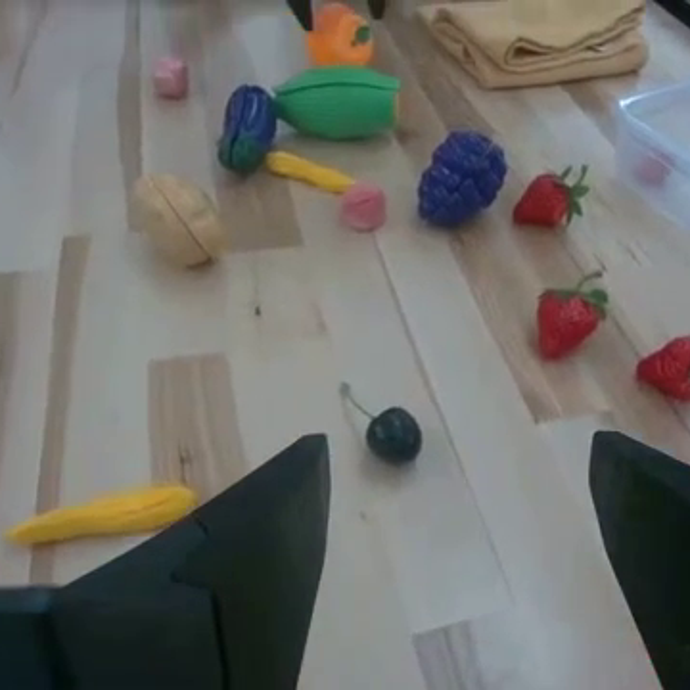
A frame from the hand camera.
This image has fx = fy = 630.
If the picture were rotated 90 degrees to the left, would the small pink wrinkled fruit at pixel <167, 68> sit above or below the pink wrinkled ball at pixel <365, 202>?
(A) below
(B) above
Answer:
(A)
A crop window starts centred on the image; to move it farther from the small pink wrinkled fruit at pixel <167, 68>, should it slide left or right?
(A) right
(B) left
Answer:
(A)
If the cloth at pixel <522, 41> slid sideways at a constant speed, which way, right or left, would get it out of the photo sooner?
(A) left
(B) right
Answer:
(B)
